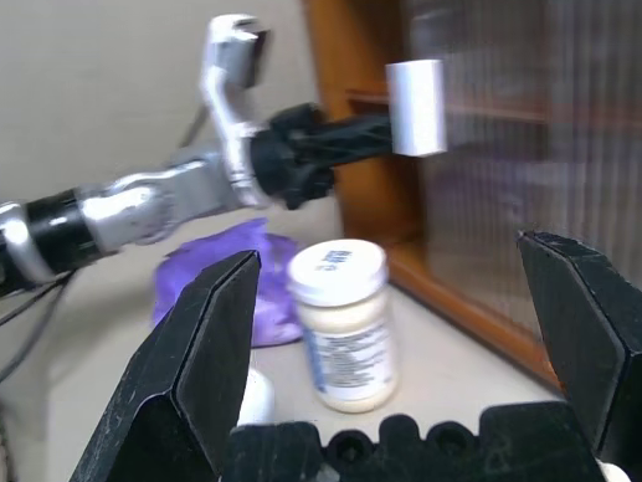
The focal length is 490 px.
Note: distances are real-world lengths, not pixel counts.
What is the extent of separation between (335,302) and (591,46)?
165 mm

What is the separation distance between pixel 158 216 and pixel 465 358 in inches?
9.09

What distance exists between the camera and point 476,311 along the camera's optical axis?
1.017ft

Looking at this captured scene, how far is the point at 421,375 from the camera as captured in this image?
308mm

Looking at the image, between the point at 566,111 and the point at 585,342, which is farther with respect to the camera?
the point at 566,111

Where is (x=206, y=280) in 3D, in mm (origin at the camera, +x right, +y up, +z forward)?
(-22, -7, 94)

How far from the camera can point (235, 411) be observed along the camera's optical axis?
0.089m

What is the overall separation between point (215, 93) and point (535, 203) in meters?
0.214

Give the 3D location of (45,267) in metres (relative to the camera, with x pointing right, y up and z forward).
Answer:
(-0.189, -0.018, 0.339)

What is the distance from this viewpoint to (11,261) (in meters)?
0.328

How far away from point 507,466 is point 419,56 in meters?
0.272

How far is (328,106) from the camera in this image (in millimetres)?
413

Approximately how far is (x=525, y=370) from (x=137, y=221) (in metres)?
0.276

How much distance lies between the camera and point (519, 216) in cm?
25.0

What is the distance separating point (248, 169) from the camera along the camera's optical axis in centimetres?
33.6

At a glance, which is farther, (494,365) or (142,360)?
(494,365)

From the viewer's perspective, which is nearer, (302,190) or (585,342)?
(585,342)

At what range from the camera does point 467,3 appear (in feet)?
0.817

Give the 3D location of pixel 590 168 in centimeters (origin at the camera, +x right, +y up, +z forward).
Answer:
(11.7, 3.2, 20.9)

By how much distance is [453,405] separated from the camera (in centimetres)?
28.0

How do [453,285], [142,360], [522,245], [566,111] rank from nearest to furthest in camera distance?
[142,360] < [522,245] < [566,111] < [453,285]

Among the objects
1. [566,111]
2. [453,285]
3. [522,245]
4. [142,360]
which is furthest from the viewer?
[453,285]

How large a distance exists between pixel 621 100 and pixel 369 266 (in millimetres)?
139
